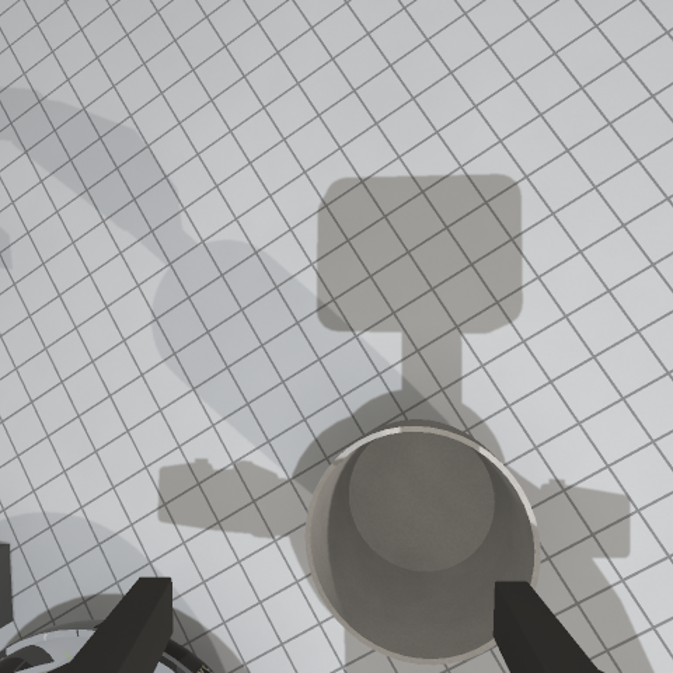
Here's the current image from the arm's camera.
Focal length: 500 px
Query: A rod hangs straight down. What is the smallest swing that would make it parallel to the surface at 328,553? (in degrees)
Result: about 1°
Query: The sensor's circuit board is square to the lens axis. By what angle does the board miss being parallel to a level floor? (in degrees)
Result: about 11°
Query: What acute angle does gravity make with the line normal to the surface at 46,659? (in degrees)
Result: about 36°
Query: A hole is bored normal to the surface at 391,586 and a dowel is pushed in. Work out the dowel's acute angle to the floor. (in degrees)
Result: about 5°
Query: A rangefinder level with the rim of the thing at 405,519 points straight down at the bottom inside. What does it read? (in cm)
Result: about 5.1 cm
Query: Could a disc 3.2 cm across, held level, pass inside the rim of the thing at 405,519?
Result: yes
